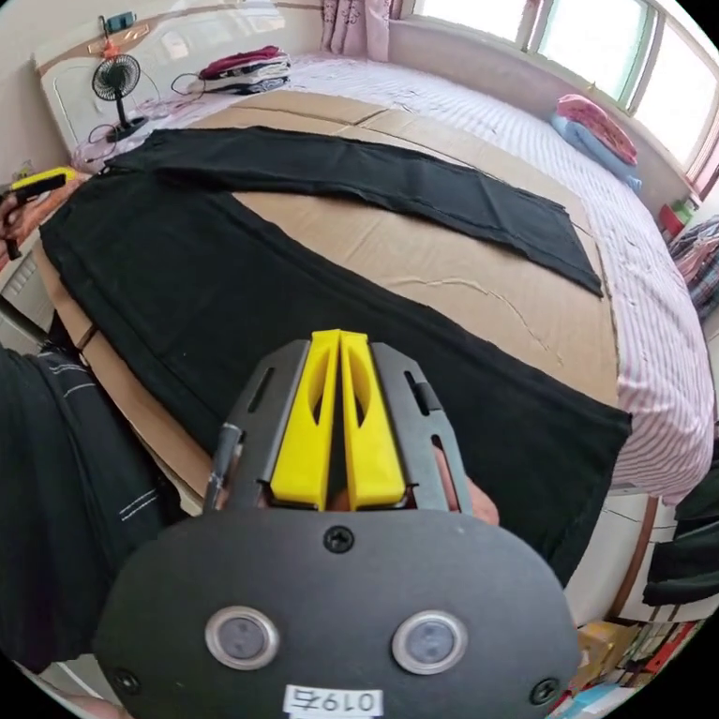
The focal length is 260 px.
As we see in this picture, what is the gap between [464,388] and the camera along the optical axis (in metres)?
0.312

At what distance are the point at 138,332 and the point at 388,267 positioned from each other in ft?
1.278

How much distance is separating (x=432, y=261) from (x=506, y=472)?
325mm

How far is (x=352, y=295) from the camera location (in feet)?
1.128

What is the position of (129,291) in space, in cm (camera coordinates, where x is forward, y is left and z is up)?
(31.3, 37.1, 10.4)

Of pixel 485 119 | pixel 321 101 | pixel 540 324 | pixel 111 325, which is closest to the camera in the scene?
pixel 111 325

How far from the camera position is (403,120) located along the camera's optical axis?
2.263 feet

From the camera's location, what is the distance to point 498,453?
28.8 cm

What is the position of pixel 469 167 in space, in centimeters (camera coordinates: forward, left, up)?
(58.7, -32.4, 53.0)

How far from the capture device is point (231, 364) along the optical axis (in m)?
0.293

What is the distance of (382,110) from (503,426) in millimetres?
1110

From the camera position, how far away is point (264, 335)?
0.311 metres

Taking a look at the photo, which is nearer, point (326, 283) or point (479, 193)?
point (326, 283)

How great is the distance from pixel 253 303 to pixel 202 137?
70.0cm

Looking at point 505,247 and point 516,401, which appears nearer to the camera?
point 516,401

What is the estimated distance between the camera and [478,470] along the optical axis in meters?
0.279

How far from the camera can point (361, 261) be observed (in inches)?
14.99

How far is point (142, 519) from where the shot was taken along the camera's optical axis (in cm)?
20.0

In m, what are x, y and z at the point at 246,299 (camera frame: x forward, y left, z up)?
(0.327, 0.153, 0.080)

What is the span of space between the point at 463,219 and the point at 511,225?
0.416ft

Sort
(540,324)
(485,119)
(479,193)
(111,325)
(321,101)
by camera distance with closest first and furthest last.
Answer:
(111,325) < (540,324) < (479,193) < (321,101) < (485,119)

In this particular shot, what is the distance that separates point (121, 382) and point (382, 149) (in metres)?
0.758

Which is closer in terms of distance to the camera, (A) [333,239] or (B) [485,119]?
(A) [333,239]
